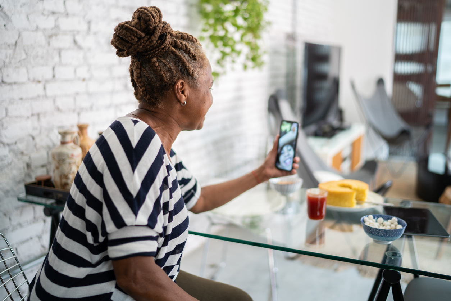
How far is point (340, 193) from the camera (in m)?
1.35
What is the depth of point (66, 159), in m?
1.39
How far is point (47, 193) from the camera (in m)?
1.39
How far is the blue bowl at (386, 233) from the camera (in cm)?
107.1
